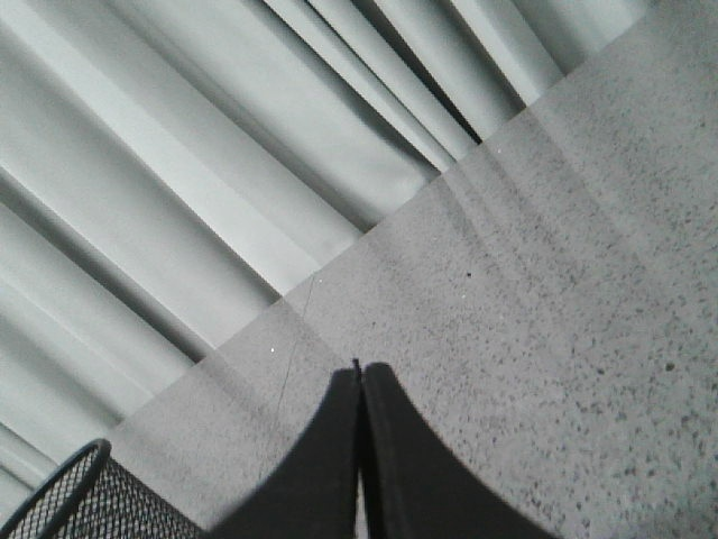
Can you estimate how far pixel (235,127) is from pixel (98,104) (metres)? About 0.145 m
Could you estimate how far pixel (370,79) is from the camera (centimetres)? About 59.5 cm
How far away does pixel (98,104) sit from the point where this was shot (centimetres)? About 60.2 cm
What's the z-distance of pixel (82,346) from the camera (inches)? About 28.8 in
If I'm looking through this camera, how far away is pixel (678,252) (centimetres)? About 24.6 cm
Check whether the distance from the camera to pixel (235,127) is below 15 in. No
